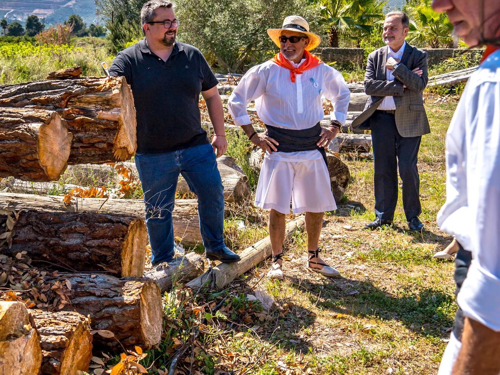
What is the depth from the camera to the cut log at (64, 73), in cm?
363.1
